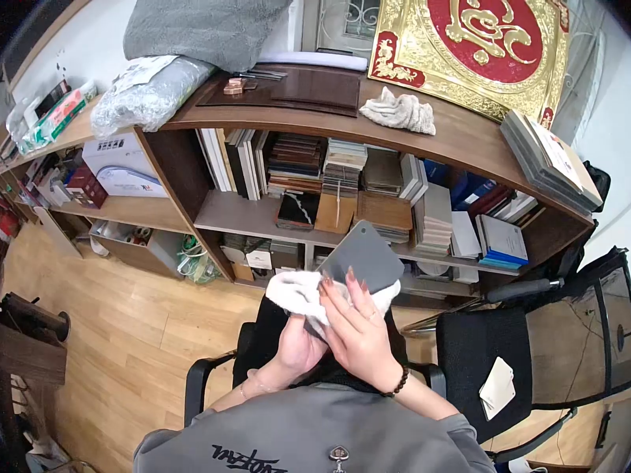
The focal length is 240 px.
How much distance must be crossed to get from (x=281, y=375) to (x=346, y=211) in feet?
1.449

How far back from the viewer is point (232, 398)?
0.283 meters

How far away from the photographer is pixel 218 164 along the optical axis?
0.629 metres

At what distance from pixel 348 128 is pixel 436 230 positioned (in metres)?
0.409

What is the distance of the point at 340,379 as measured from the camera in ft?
1.125

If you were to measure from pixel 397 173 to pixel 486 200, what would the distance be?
1.036 feet

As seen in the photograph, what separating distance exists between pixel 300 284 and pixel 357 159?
0.444m

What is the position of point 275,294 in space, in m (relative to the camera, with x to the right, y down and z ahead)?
(-0.044, 0.063, 0.259)

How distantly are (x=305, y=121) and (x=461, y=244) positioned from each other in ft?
1.906

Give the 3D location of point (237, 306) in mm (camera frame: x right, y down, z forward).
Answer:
(-368, 323, 1062)

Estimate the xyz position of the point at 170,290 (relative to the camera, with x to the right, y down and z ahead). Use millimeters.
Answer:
(-765, 271, 1088)

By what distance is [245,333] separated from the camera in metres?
0.627

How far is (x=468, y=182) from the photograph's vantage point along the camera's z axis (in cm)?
63.6

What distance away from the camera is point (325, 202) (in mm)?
605

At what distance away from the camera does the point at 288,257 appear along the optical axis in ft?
3.000

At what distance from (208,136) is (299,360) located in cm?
55.5

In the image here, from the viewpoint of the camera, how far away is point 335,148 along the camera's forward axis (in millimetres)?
585

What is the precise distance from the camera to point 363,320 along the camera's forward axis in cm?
27.3
